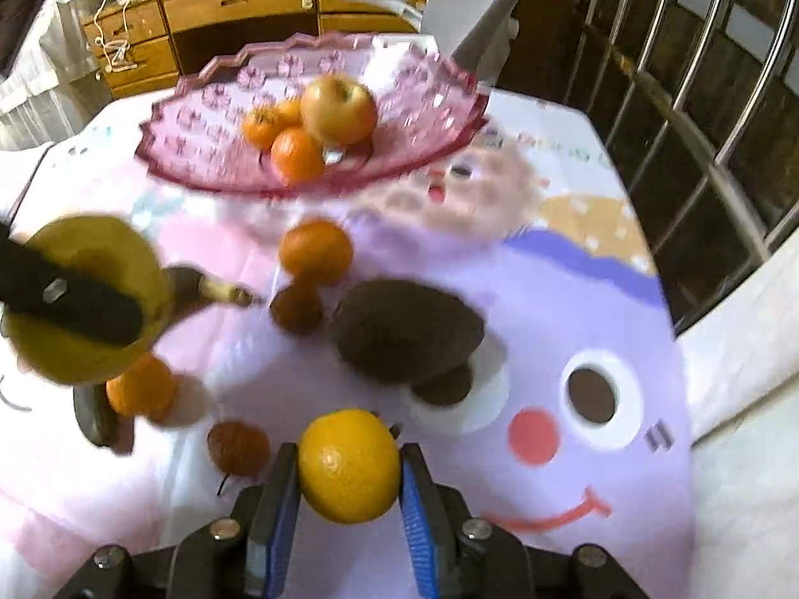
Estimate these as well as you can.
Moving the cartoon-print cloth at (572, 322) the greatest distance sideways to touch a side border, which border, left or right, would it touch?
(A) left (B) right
A
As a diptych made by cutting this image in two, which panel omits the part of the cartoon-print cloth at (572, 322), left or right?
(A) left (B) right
A
